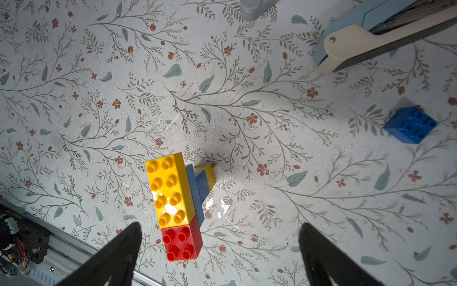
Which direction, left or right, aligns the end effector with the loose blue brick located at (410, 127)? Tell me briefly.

Easy: right.

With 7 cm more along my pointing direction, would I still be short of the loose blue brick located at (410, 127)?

yes

